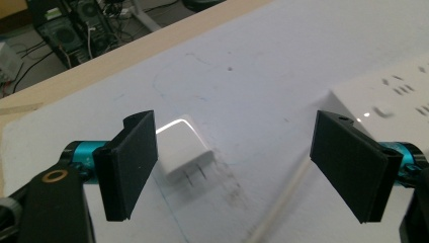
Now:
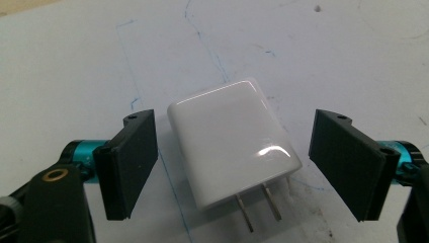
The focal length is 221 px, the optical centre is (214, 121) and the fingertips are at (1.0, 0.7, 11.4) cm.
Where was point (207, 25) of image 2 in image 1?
[167, 89]
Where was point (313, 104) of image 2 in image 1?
[227, 122]
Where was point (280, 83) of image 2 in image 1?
[209, 114]
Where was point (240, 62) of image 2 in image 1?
[186, 107]
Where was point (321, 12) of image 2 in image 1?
[232, 70]
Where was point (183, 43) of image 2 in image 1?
[154, 102]
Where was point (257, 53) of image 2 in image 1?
[196, 100]
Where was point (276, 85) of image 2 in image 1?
[207, 116]
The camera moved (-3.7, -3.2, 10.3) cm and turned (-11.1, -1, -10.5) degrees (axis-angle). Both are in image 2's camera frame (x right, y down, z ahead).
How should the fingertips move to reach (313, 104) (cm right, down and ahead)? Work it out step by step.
In image 1: (227, 122)
Lens distortion: small
With the camera's turn undone = (227, 122) rotated by (11.1, 1, 10.5) degrees = (235, 82)
Shift in x = 235 − 313 = -78 px
Pixels from centre = 235 − 214 = 21 px
Depth = (focal length × move right − pixels from centre × move ahead) ÷ shift = (221 × (-3.7) − 21 × 10.3) ÷ (-78) = (-817.7 − 216.3) ÷ (-78) = -1034 ÷ (-78) = 13.3 cm
Right of the camera = (x − centre x) × depth ÷ focal length = (313 − 214) × 13.3 ÷ 221 = 6.0 cm
Down from the camera = (y − centre y) × depth ÷ focal length = (104 − 121) × 13.3 ÷ 221 = -1.0 cm
From the fingertips = (right, down, depth) − fingertips = (6.0, -1.0, 13.3) − (1.0, 0.7, 11.4) = (5.0, -1.7, 1.9) cm
Is that point where the fingertips would close? no
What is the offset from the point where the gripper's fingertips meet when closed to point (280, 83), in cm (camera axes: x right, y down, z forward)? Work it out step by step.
In image 1: (209, 114)
Lens distortion: small
With the camera's turn undone = (209, 114) rotated by (11.1, 1, 10.5) degrees = (218, 70)
Shift in x = 218 − 280 = -62 px
Pixels from centre = 218 − 214 = 4 px
Depth = (focal length × move right − pixels from centre × move ahead) ÷ shift = (221 × (-3.7) − 4 × 10.3) ÷ (-62) = (-817.7 − 41.2) ÷ (-62) = -858.9 ÷ (-62) = 13.9 cm
Right of the camera = (x − centre x) × depth ÷ focal length = (280 − 214) × 13.9 ÷ 221 = 4.2 cm
Down from the camera = (y − centre y) × depth ÷ focal length = (83 − 121) × 13.9 ÷ 221 = -2.4 cm
From the fingertips = (right, down, depth) − fingertips = (4.2, -2.4, 13.9) − (1.0, 0.7, 11.4) = (3.2, -3.1, 2.5) cm
Is that point where the fingertips would close? no
